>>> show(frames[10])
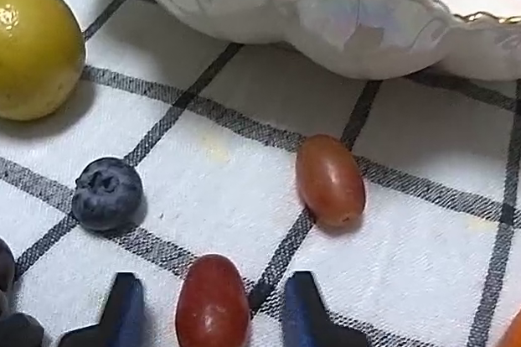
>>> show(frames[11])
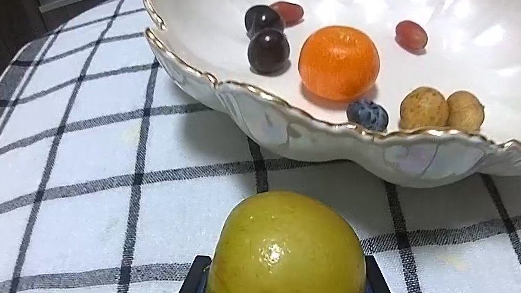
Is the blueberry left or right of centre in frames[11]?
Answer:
right
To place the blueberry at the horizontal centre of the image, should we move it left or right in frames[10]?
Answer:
right
